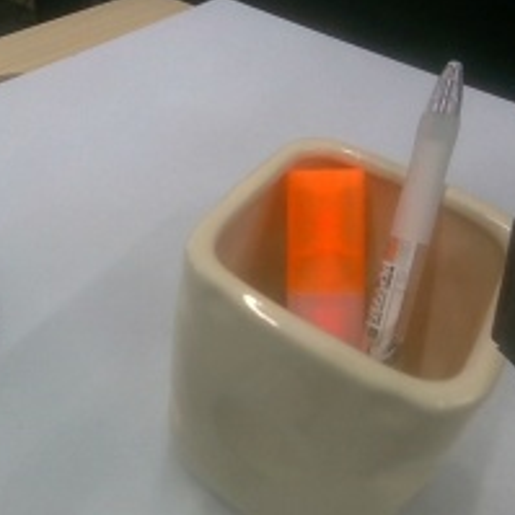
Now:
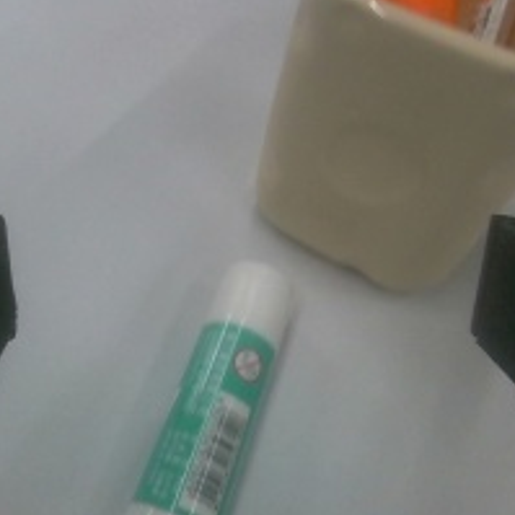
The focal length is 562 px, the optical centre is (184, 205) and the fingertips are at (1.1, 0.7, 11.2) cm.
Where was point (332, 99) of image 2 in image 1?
[216, 373]
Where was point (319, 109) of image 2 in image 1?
[206, 379]
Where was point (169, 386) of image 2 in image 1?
out of view
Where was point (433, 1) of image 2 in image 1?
[339, 252]
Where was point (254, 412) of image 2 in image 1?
out of view
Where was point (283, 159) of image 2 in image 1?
[183, 408]
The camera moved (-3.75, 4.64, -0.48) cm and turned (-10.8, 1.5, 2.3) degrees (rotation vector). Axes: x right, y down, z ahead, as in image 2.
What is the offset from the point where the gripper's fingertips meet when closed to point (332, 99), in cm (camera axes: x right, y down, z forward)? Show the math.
Same point in image 1: (216, 373)
Lens distortion: small
Without the rotation = (216, 373) rotated by (10.8, -1.5, -2.3) degrees = (205, 261)
Shift in y = 261 - 99 = 162 px
Pixels from centre = 261 - 205 = 56 px
Depth = (focal length · move down - pixels from centre · move ahead) / shift = (562 · 4.64 - 56 · (-0.48)) / 162 = (2607.68 - (-26.88)) / 162 = 2634.56 / 162 = 16.3 cm
Right of the camera = (x - centre x) · depth / focal length = (332 - 184) · 16.3 / 562 = 4.3 cm
Down from the camera = (y - centre y) · depth / focal length = (99 - 205) · 16.3 / 562 = -3.1 cm
Offset = (right, down, depth) - fingertips = (4.3, -3.1, 16.3) - (1.1, 0.7, 11.2) = (3.2, -3.8, 5.1) cm
Between the fingers? no
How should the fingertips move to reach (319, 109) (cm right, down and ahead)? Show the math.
Same point in image 1: (206, 379)
Lens distortion: small
Without the rotation = (206, 379) rotated by (10.8, -1.5, -2.3) degrees = (195, 267)
Shift in y = 267 - 109 = 158 px
Pixels from centre = 267 - 205 = 62 px
Depth = (focal length · move down - pixels from centre · move ahead) / shift = (562 · 4.64 - 62 · (-0.48)) / 158 = (2607.68 - (-29.76)) / 158 = 2637.44 / 158 = 16.7 cm
Right of the camera = (x - centre x) · depth / focal length = (319 - 184) · 16.7 / 562 = 4.0 cm
Down from the camera = (y - centre y) · depth / focal length = (109 - 205) · 16.7 / 562 = -2.9 cm
Offset = (right, down, depth) - fingertips = (4.0, -2.9, 16.7) - (1.1, 0.7, 11.2) = (2.9, -3.6, 5.5) cm
Between the fingers? no
